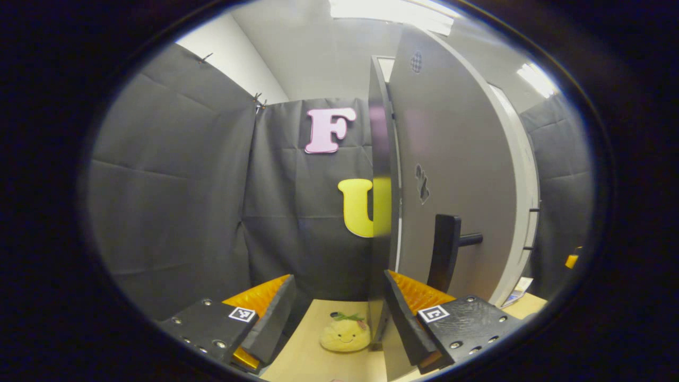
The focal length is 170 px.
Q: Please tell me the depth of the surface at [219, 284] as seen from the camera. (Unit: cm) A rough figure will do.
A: 50 centimeters
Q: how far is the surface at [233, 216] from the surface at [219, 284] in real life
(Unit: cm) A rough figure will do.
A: 39 centimeters
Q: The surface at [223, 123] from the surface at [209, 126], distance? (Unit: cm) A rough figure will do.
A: 10 centimeters
